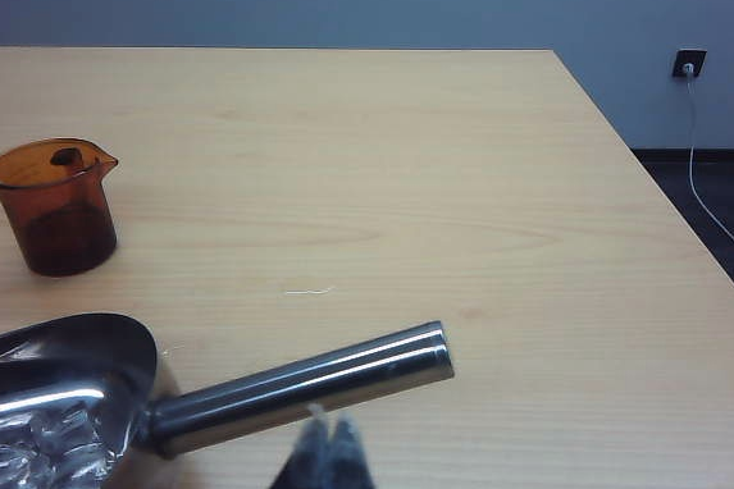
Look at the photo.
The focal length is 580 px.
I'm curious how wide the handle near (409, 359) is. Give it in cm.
~1.7 cm.
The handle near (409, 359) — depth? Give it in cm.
~18.1 cm.
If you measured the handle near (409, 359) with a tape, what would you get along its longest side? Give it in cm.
~9.9 cm.
